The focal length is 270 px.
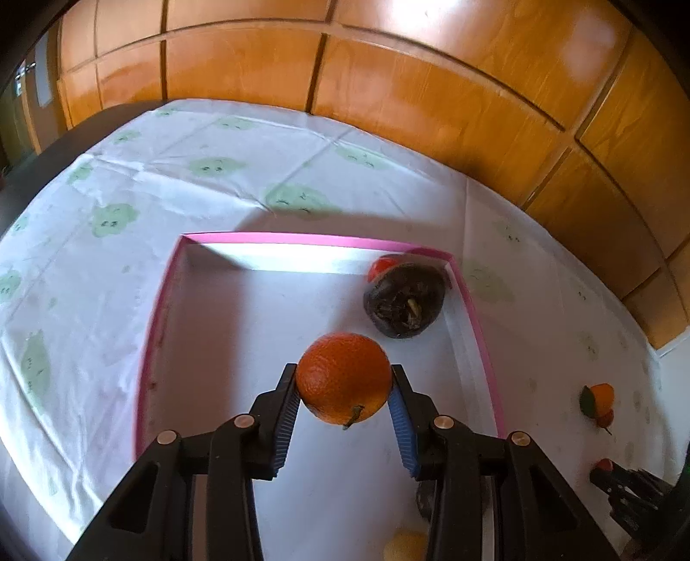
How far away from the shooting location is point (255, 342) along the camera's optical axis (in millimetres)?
144

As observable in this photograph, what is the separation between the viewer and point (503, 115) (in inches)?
9.90

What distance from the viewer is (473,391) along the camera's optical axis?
5.74 inches

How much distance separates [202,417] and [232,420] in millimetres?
62

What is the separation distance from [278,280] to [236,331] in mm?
44

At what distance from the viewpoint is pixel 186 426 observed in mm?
110

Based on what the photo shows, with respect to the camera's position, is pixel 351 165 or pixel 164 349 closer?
pixel 164 349

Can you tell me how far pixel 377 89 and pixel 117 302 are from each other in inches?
15.84

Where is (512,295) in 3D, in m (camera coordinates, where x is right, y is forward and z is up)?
(0.166, 0.222, 0.005)

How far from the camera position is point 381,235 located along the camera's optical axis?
214 mm

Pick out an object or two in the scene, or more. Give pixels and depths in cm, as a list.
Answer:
- orange [342,384]: 9.2 cm

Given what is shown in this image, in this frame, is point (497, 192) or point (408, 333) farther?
point (497, 192)

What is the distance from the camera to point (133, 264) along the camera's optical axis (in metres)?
0.153

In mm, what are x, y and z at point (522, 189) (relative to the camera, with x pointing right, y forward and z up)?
(287, 325, 179)

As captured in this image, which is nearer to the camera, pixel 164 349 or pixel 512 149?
pixel 164 349

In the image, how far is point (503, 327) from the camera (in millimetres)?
198

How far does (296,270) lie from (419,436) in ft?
0.433

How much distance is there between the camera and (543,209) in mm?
330
